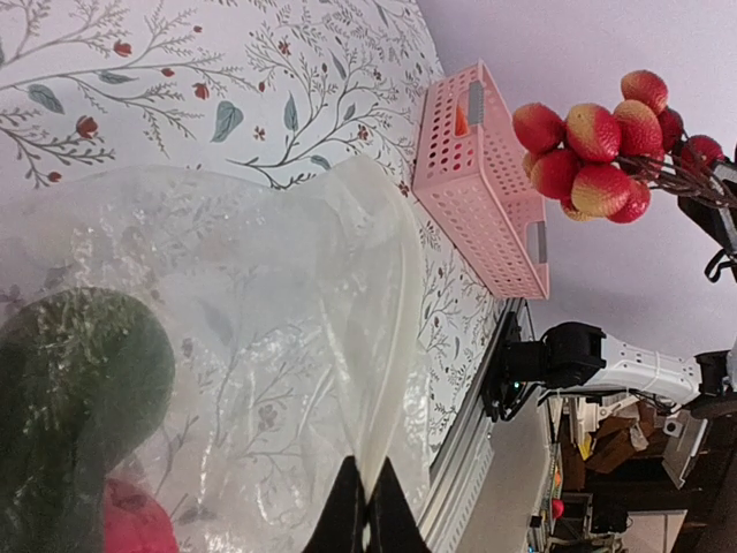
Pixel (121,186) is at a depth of 16.2 cm.
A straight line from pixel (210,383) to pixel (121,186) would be 11.0 cm long.
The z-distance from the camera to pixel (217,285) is 20.4 cm.
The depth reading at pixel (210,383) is 19.0 cm.
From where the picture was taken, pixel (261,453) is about 20.9 cm away.
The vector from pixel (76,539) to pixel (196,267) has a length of 14.5 cm.
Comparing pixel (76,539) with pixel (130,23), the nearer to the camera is pixel (76,539).
